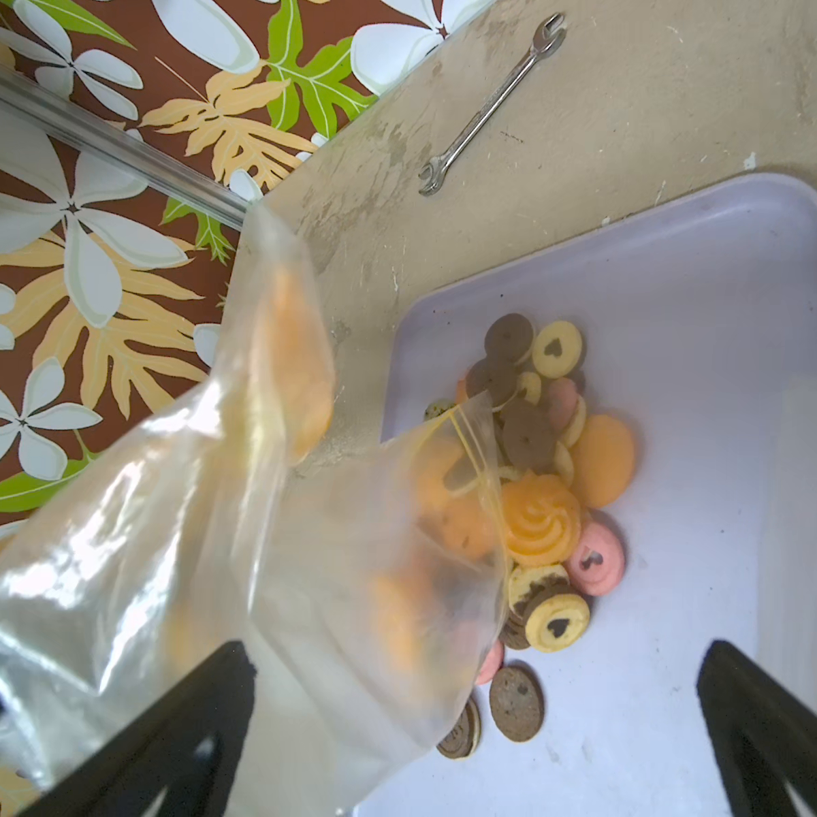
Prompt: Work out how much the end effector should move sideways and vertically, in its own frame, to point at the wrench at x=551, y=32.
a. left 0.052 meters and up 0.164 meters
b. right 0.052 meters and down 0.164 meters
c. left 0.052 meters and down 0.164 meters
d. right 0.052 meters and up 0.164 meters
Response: d

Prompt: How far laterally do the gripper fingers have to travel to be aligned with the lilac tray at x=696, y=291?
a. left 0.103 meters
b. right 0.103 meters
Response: b

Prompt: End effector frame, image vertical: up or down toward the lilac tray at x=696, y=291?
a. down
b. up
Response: b

